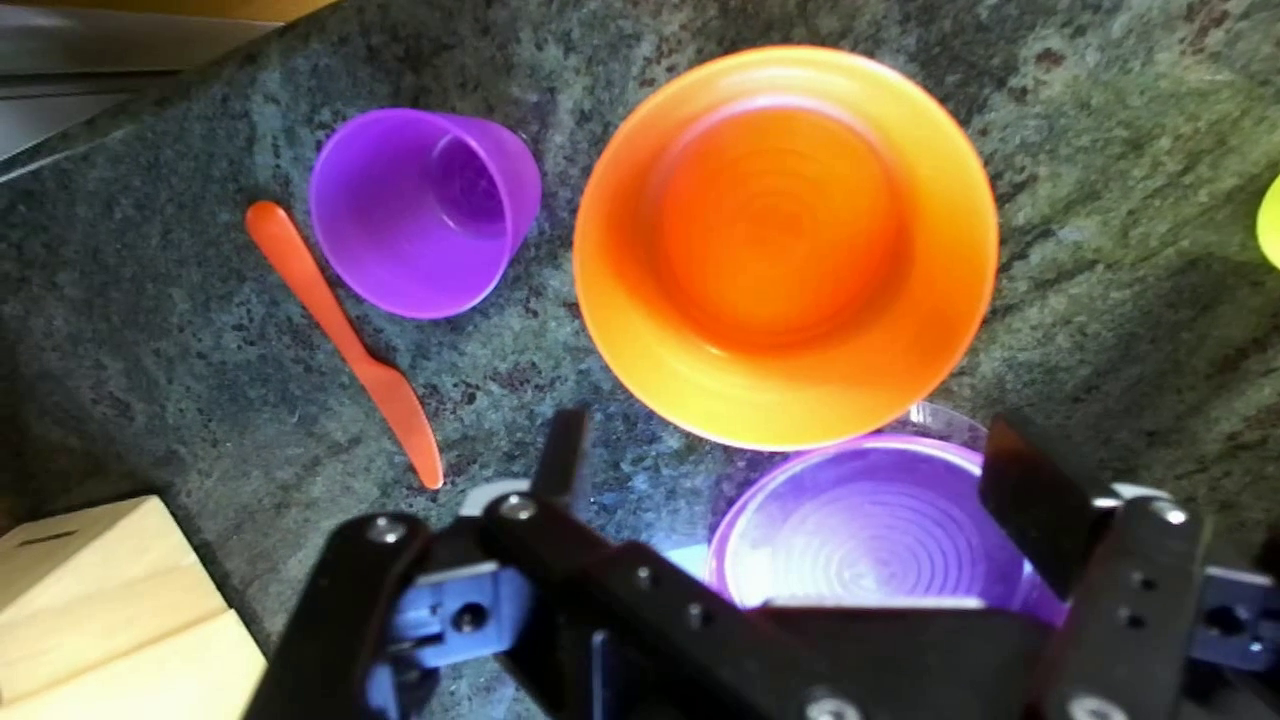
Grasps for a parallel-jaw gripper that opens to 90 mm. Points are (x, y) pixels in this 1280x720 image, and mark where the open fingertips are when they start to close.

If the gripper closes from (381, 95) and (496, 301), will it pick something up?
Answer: Yes

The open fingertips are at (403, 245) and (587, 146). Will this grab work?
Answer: No

